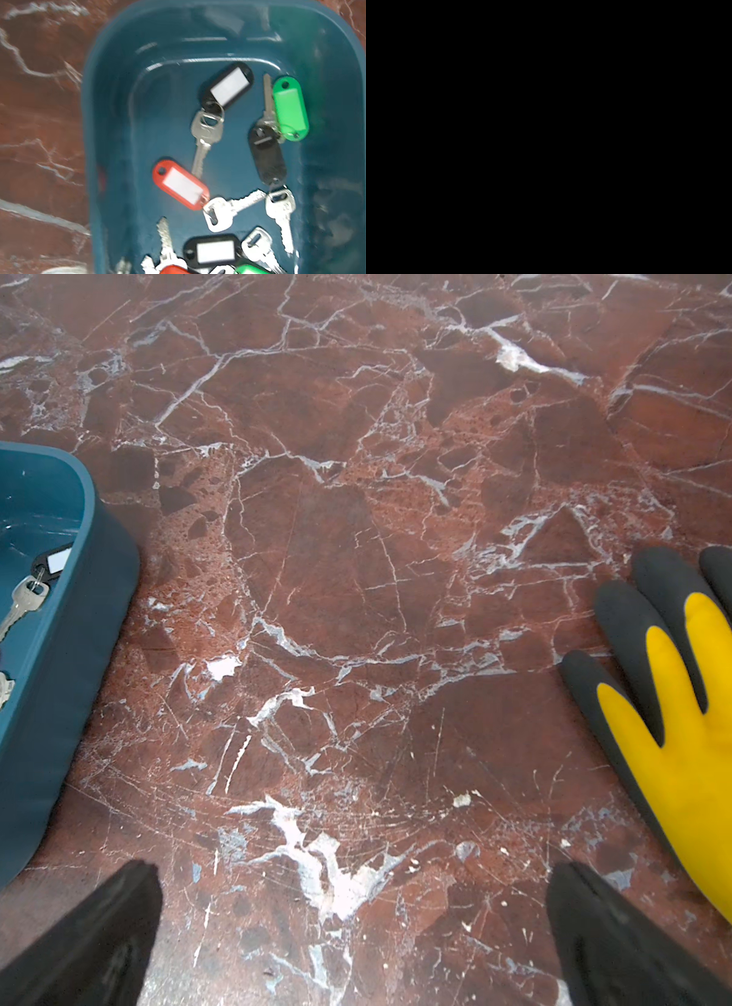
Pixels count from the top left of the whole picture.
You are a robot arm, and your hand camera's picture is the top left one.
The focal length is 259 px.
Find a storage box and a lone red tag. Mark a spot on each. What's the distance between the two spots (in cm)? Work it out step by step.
Storage box: at (336, 143), depth ≈ 18.2 cm
Lone red tag: at (181, 188), depth ≈ 20.1 cm
Difference in the image plane ≈ 11.5 cm
Depth difference = 20.1 - 18.2 = 1.9 cm
Total distance = sqrt(difference in the image plane^2 + depth difference^2) = sqrt(11.5^2 + 1.9^2) = 11.7 cm
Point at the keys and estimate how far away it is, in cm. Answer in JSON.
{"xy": [213, 252], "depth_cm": 20.8}
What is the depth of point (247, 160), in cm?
21.2
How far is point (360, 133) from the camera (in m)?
0.160
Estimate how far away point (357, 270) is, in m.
0.170
